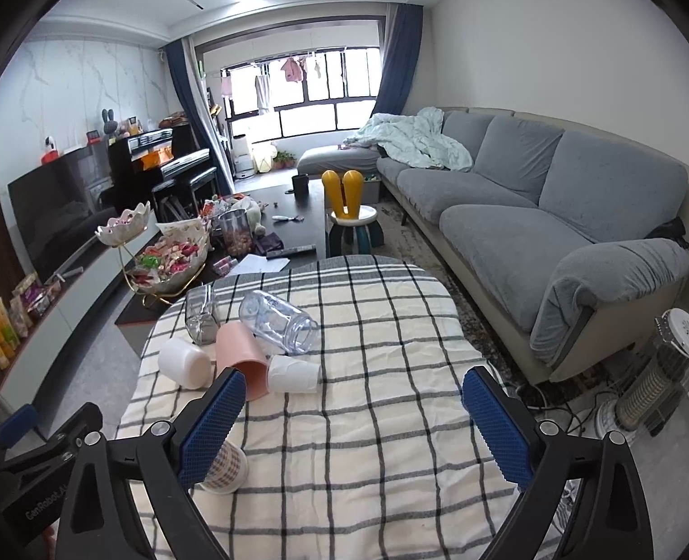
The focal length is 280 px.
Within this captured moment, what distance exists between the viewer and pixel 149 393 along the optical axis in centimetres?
34.1

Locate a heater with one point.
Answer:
(657, 378)

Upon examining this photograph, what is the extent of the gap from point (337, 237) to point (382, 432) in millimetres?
1347

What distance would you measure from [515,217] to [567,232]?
9.74 inches

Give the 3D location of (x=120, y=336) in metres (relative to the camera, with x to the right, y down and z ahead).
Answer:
(-1.294, 0.305, 1.192)

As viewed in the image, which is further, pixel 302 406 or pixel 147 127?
pixel 147 127

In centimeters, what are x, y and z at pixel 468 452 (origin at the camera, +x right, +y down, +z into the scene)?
(13.8, 19.3, 24.6)

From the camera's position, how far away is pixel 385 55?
243.2cm

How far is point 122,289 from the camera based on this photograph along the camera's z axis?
159.4cm

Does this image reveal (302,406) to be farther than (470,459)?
Yes

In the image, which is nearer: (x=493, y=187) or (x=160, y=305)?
(x=160, y=305)

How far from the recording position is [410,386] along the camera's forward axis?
33.5cm

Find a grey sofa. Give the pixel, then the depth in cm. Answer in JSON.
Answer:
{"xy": [553, 216], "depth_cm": 100.4}

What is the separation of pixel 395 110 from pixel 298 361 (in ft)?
10.924

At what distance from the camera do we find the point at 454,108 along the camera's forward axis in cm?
226.7

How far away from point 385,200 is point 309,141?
2716 mm

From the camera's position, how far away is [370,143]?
2.367 metres

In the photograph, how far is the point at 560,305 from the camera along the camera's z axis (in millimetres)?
447

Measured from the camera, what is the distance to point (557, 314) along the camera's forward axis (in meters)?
0.468
